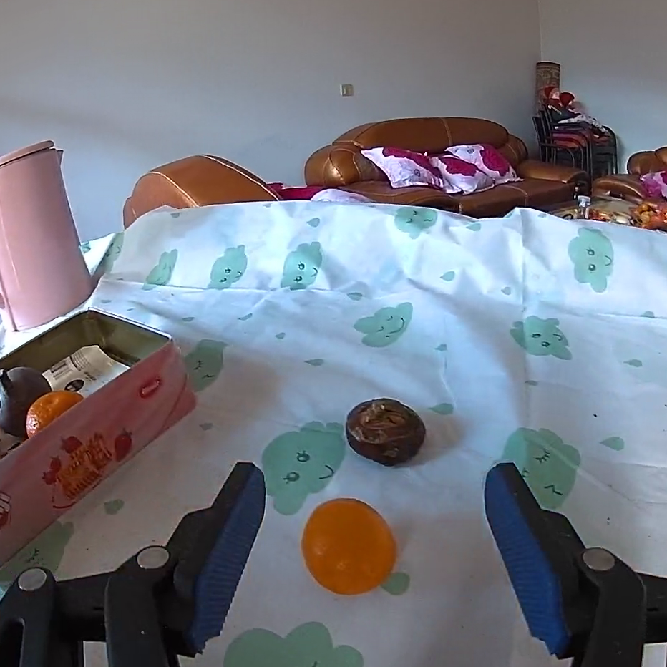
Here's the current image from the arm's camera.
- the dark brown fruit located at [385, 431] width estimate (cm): 4
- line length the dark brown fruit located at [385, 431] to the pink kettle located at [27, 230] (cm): 48
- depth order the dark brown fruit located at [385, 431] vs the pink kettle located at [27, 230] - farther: pink kettle
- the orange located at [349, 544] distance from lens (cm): 15
